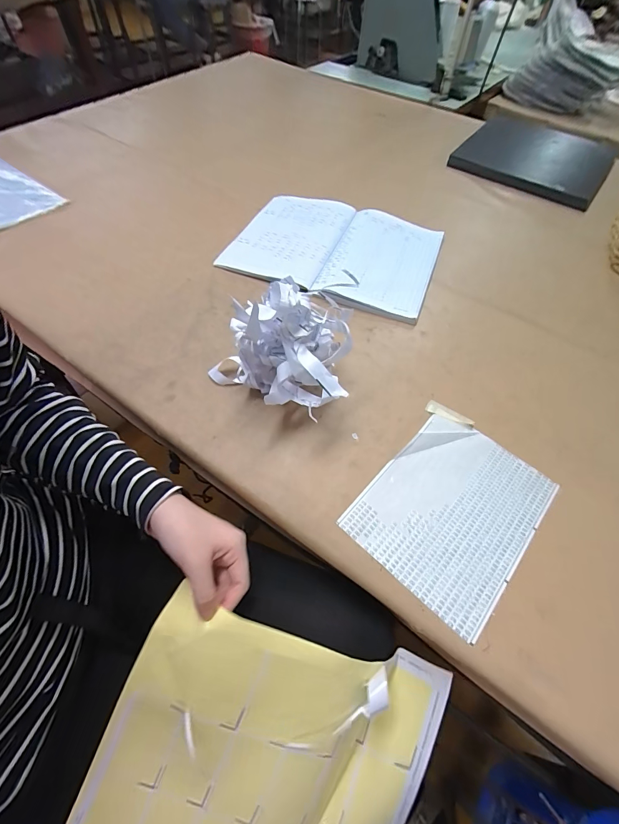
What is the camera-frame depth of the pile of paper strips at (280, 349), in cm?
40.0
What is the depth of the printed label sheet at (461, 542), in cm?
37.6
